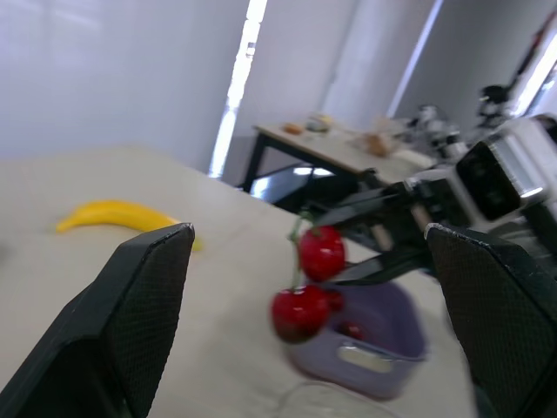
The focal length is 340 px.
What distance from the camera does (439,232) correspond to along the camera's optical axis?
0.310 ft

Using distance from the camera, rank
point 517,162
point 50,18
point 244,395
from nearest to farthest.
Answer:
point 517,162 < point 244,395 < point 50,18

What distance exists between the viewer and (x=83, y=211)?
466 millimetres

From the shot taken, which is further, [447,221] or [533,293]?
[447,221]

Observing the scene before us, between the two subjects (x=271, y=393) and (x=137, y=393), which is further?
(x=271, y=393)

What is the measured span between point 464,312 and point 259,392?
292 millimetres

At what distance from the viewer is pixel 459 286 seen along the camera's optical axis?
0.085m

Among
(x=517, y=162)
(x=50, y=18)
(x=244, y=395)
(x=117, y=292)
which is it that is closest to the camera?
(x=117, y=292)

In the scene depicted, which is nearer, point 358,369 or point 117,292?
point 117,292

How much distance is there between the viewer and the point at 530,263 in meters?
0.068

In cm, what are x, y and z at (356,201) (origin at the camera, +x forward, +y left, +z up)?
(23.8, -5.4, 0.5)

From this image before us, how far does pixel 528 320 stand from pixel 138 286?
73mm

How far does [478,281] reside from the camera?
0.076 metres

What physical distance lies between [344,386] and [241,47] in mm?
1173

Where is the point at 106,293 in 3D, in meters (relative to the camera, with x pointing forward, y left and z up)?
(0.061, 0.031, -0.015)

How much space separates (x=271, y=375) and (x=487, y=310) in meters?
0.315

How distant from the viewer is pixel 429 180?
21.7cm

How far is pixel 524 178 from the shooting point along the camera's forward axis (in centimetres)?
16.8

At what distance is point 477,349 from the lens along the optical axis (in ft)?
0.254

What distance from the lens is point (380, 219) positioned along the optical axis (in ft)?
0.747

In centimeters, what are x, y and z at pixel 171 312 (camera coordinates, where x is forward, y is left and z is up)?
(8.3, 2.6, -2.5)

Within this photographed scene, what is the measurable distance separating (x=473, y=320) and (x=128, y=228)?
1.624 feet
